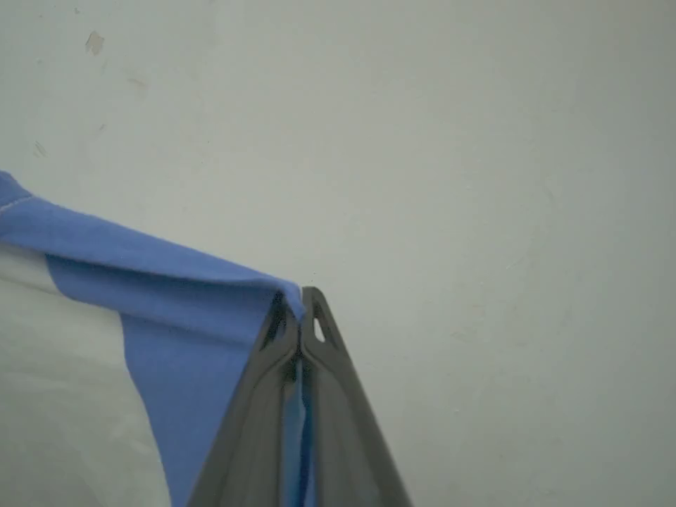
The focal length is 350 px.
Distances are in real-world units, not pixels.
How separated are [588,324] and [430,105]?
0.614 feet

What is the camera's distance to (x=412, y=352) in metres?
0.266

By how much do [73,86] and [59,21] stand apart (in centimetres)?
6.5

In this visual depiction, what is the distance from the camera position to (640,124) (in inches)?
10.01

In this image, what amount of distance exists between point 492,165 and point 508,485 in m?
0.238

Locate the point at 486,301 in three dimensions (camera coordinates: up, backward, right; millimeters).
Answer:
(-35, -259, 106)

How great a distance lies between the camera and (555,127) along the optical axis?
0.826 feet

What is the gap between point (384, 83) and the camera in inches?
10.30

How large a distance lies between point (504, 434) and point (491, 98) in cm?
24.1

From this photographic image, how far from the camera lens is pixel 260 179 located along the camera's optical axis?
0.283 m

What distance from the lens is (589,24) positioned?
26.8 cm

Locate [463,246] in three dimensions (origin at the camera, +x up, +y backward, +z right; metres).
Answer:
(0.005, -0.263, 0.091)

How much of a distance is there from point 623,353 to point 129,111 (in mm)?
428

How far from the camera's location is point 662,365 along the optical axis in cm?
24.5

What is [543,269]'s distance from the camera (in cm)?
25.7

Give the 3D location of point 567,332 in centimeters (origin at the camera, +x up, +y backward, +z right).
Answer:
(-5.4, -25.1, 15.6)

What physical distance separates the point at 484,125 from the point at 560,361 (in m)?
0.173

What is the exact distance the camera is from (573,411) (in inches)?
9.98
